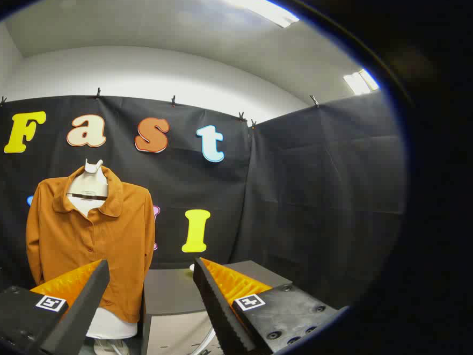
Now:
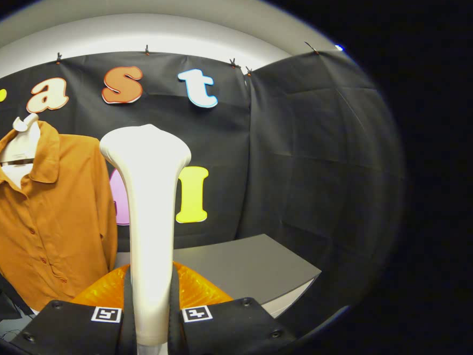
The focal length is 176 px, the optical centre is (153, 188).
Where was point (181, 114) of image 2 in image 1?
[194, 165]
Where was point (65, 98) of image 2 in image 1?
[103, 138]
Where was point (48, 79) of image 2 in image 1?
[88, 115]
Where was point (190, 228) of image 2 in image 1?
[192, 256]
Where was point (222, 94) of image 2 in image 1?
[228, 148]
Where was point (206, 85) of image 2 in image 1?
[217, 141]
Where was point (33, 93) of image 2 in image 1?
[74, 125]
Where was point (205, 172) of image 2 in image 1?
[207, 214]
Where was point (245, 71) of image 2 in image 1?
[250, 124]
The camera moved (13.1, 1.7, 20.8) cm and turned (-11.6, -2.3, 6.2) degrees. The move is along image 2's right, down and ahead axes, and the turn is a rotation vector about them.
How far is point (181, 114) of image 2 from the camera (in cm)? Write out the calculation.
Same point in image 1: (194, 165)
Lens distortion: too large to triangulate
Estimated depth: about 76.1 cm
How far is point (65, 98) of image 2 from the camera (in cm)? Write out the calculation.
Same point in image 1: (103, 138)
Lens distortion: too large to triangulate
Estimated depth: about 66.1 cm
